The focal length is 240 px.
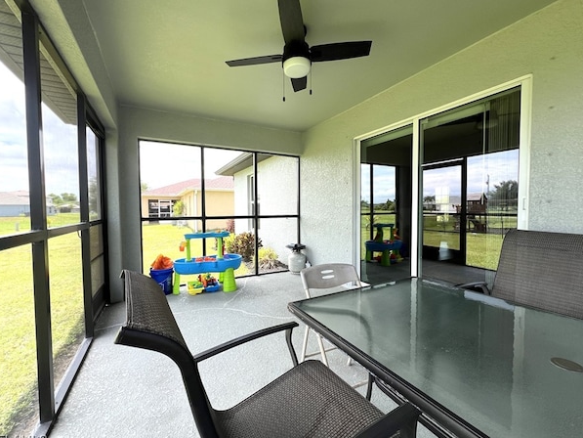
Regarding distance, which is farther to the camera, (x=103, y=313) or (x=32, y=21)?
(x=103, y=313)

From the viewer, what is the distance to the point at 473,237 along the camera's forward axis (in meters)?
2.96

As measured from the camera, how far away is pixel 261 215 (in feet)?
15.9

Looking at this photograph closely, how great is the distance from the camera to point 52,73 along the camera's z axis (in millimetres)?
1781

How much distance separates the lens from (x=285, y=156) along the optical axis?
539cm

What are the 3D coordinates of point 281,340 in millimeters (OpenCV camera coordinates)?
(-100, 1179, 2305)

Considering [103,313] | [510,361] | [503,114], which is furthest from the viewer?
[103,313]

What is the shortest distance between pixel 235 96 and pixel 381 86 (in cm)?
196

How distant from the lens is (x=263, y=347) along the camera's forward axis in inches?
86.6

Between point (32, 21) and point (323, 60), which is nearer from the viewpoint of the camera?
point (32, 21)

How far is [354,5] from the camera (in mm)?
1895

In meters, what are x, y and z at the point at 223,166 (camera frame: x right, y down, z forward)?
(-1.34, -1.02, 4.59)

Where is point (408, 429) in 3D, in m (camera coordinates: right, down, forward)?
(0.33, 0.60, 0.69)

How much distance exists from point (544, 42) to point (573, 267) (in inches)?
70.9

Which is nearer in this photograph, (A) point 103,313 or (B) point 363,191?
(A) point 103,313

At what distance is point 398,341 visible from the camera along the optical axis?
1.09 meters

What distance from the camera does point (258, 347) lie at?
220 cm

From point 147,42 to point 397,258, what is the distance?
13.1 ft

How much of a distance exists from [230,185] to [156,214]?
1481 mm

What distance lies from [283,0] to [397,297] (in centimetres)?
212

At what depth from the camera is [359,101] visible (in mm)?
3598

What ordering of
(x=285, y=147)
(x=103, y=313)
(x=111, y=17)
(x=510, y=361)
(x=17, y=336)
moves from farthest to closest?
(x=285, y=147) > (x=103, y=313) > (x=111, y=17) > (x=17, y=336) > (x=510, y=361)

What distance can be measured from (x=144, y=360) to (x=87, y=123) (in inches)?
98.2
